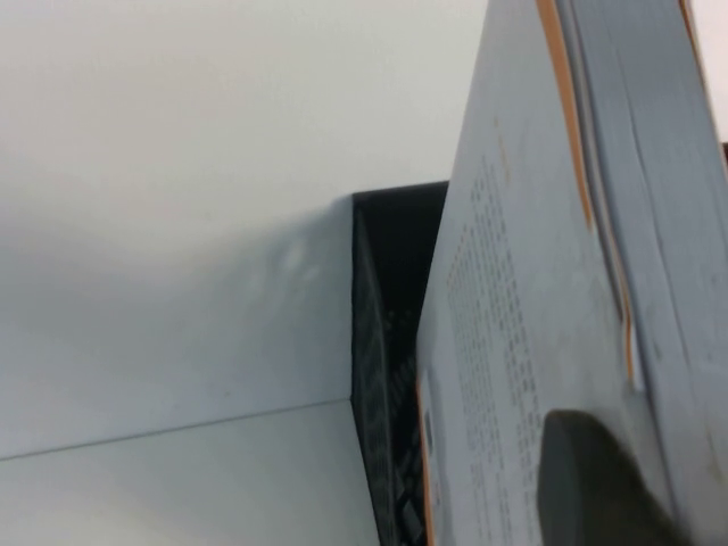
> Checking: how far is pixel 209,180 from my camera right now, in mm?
~368 millimetres.
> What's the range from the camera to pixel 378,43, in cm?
~31.5 centimetres.
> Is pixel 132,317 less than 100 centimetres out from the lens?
Yes.
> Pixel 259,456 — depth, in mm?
~611 millimetres.
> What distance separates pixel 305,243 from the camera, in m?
~0.424 metres.
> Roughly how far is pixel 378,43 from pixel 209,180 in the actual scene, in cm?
~11.6 centimetres.
